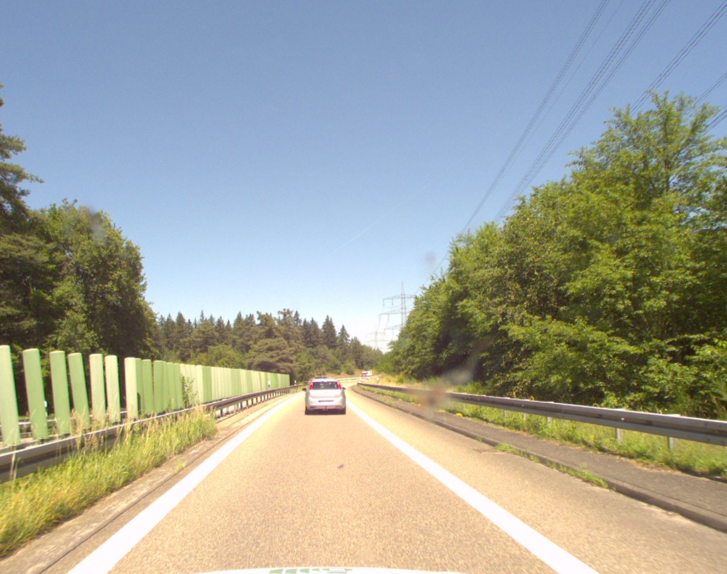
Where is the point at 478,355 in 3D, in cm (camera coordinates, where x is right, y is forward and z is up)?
(793, 3818, -495)

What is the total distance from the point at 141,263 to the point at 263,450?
2716cm

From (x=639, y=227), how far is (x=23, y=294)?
106ft

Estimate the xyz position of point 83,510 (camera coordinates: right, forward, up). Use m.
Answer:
(-3.17, 5.27, -2.46)

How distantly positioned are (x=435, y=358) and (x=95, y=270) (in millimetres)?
29295

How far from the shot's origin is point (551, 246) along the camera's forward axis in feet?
77.3

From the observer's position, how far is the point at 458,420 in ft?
51.5

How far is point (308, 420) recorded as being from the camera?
17747mm

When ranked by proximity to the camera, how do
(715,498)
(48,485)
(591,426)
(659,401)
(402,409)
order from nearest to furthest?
1. (48,485)
2. (715,498)
3. (591,426)
4. (659,401)
5. (402,409)

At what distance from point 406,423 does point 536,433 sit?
5.63 metres

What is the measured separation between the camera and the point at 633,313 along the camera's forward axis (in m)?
17.1

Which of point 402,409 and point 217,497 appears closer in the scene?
point 217,497

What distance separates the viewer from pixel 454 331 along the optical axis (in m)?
43.7

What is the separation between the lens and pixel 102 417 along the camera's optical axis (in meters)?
7.75

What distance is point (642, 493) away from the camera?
20.8ft

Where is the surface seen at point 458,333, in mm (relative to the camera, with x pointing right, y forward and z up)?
(7030, 41067, -3637)

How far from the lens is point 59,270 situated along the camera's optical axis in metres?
34.6

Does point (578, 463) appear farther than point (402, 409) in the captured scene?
No

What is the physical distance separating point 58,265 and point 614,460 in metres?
37.1

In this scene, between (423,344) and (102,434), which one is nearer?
(102,434)

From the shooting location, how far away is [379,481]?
723 centimetres

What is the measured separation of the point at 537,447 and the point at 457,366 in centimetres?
3681

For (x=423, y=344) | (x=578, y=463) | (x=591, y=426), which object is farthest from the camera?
(x=423, y=344)
